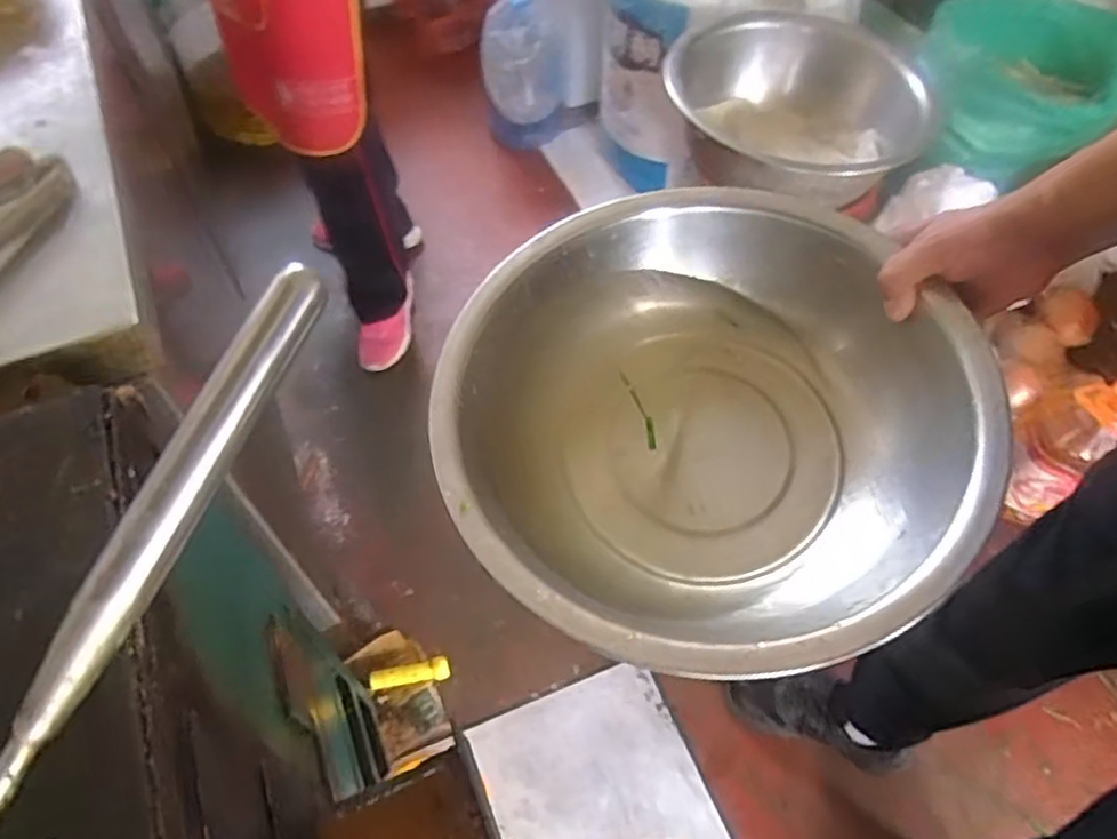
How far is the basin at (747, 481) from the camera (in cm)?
49.0
